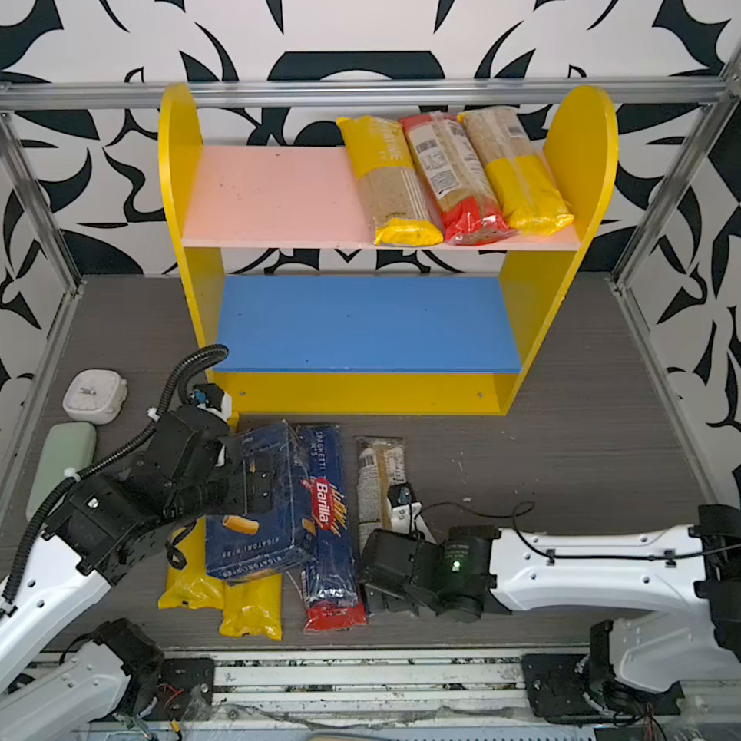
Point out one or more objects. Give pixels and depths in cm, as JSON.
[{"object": "yellow end spaghetti bag", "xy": [530, 194], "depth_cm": 71.9}, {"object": "red end spaghetti bag", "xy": [457, 180], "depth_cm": 72.9}, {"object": "blue Barilla pasta box", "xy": [263, 544], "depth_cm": 77.0}, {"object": "white round device", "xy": [92, 395], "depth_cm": 100.1}]
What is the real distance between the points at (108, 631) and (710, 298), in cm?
105.6
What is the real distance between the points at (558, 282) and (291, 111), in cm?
53.2
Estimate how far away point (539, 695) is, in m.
0.740
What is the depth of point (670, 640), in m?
0.551
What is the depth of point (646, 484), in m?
0.947
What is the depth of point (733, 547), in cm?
44.1
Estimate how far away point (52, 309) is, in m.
1.238
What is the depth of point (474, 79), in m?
0.954
